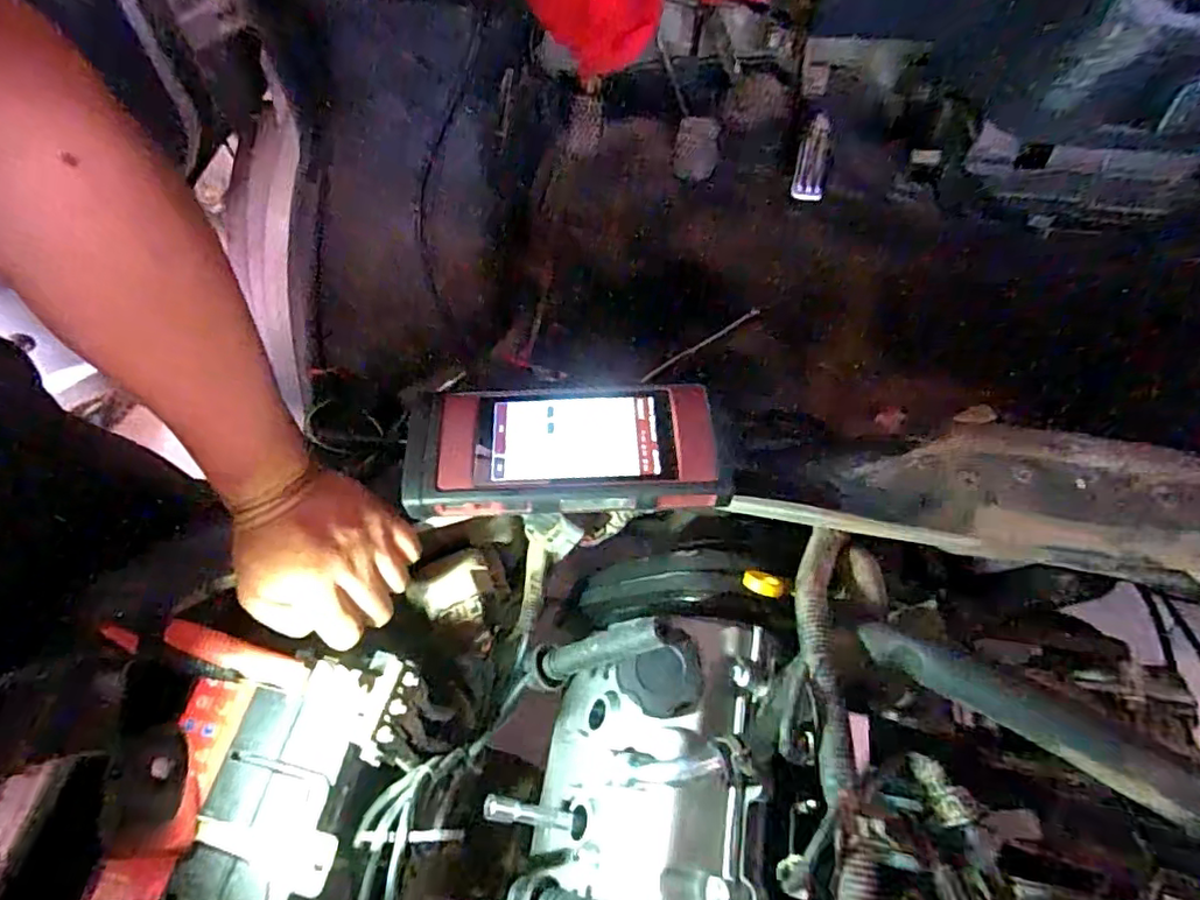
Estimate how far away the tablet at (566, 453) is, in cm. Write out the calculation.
Endpoints: (403, 457), (725, 444)
True size ≈ 22.5 cm
Size in pixels = √((725 − 403)² + (457 − 444)²) = 322 px
Focal length ≈ 650 px
Distance = focal length × true size / size in pixels = 650 × 22.5 / 322 = 45.4 cm
